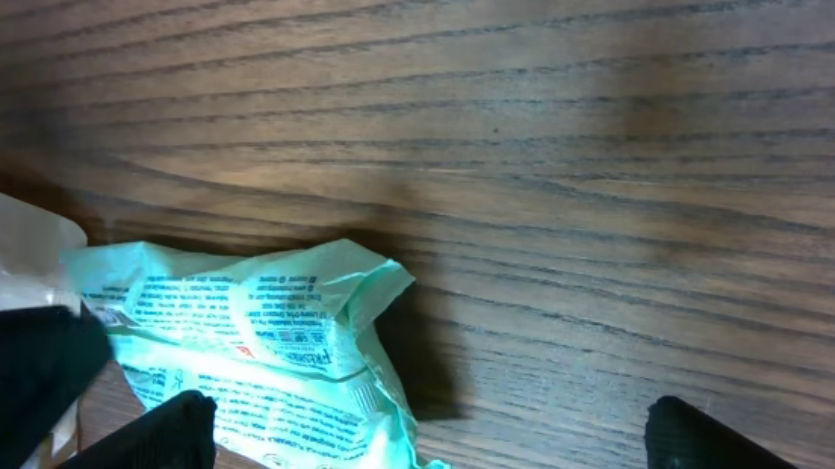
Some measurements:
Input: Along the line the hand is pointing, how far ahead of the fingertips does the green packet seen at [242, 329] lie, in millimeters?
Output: 38 millimeters
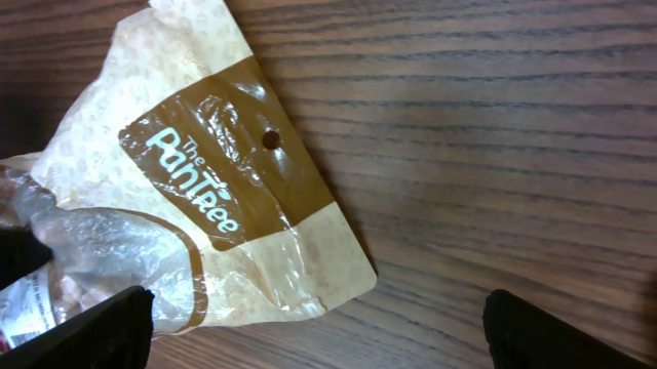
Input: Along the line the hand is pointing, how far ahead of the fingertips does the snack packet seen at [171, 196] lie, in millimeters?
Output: 55 millimeters
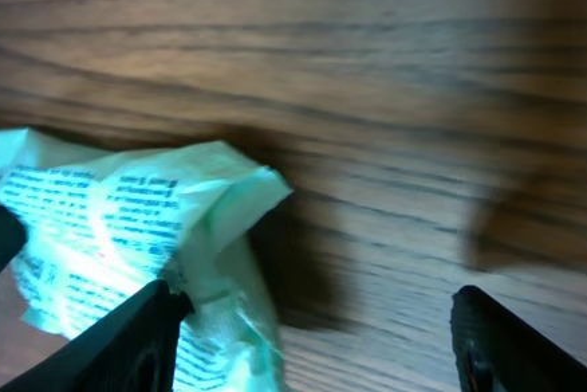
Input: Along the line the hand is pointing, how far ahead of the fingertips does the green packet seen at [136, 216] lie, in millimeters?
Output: 15 millimeters
